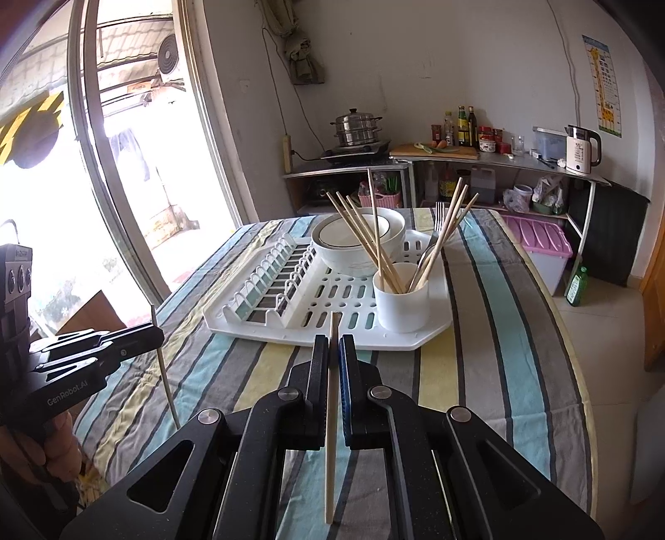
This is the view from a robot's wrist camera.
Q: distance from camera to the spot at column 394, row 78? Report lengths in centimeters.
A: 118.8 cm
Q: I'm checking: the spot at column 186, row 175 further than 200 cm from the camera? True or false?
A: true
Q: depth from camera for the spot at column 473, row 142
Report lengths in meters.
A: 1.174 m
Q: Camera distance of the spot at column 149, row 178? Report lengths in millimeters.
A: 2065 mm
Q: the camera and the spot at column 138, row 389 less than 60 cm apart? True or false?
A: true
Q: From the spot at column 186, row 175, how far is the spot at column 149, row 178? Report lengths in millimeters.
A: 550 mm
